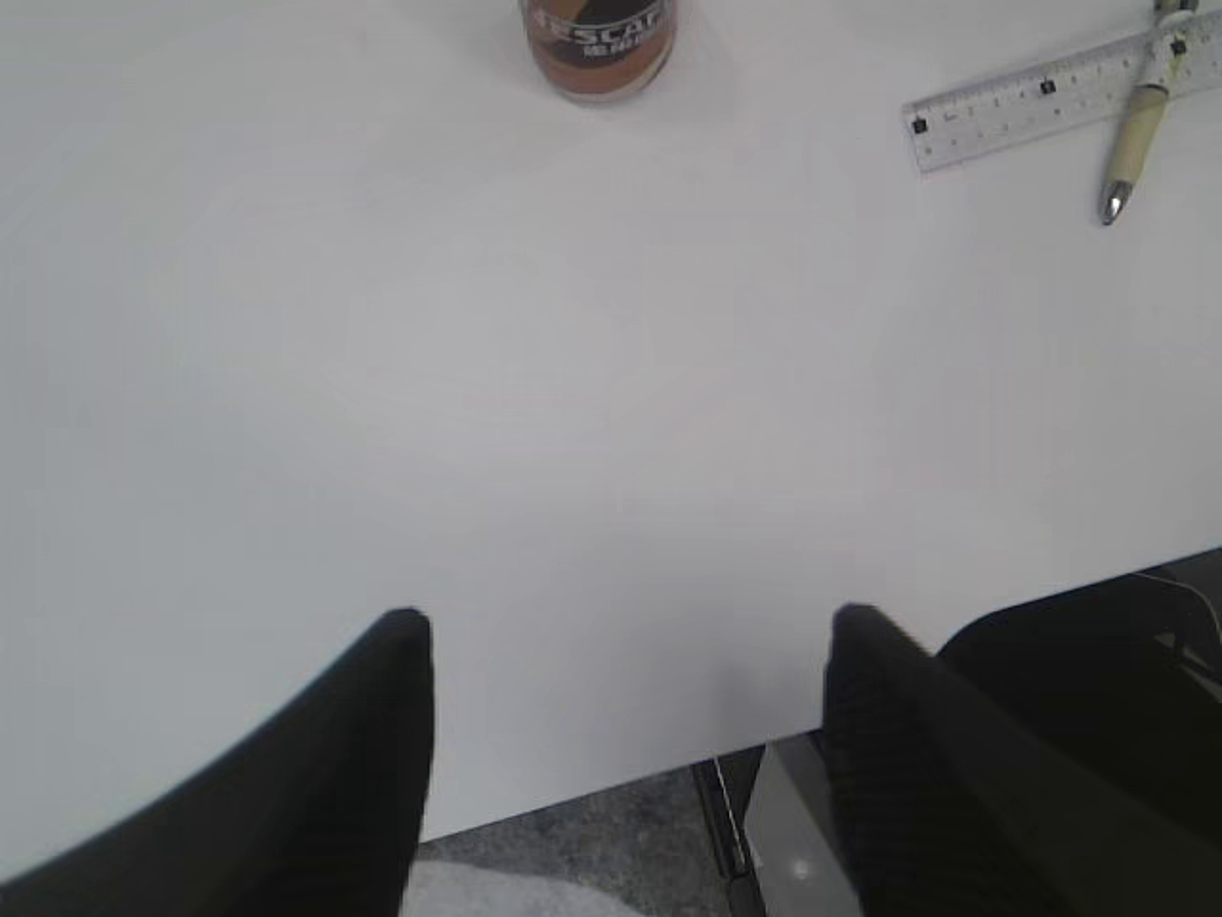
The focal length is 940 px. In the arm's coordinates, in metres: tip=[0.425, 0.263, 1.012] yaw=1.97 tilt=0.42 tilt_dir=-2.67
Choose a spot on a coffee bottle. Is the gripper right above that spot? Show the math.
Coffee bottle: at (600, 48)
Where the gripper would land: (638, 543)
Error right in the image ≈ -0.014 m
Error up in the image ≈ 0.174 m
Image right, in the arm's axes = (cos(yaw), sin(yaw)) = (cos(1.97), sin(1.97)) = (-0.389, 0.921)
Image up, in the arm's axes = (-sin(yaw), cos(yaw)) = (-0.921, -0.389)
Move = error right × image right + error up × image up = -0.014 × (-0.389, 0.921) + 0.174 × (-0.921, -0.389) = (-0.155, -0.081) m
Target = tip + move = (0.425, 0.263) + (-0.155, -0.081) = (0.270, 0.182) m
Length of the move = √((-0.155)² + (-0.081)²) = 0.175 m
Lined up (within 0.02 m)? 0.175 ≥ 0.02, so no
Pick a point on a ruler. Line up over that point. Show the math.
Ruler: at (982, 119)
Where the gripper would land: (638, 543)
Error right in the image ≈ 0.134 m
Error up in the image ≈ 0.170 m
Image right, in the arm's axes = (cos(yaw), sin(yaw)) = (cos(1.97), sin(1.97)) = (-0.389, 0.921)
Image up, in the arm's axes = (-sin(yaw), cos(yaw)) = (-0.921, -0.389)
Move = error right × image right + error up × image up = 0.134 × (-0.389, 0.921) + 0.170 × (-0.921, -0.389) = (-0.209, 0.057) m
Target = tip + move = (0.425, 0.263) + (-0.209, 0.057) = (0.216, 0.320) m
Length of the move = √((-0.209)² + 0.057²) = 0.217 m
Lined up already (within 0.02 m)? 0.217 ≥ 0.02, so no
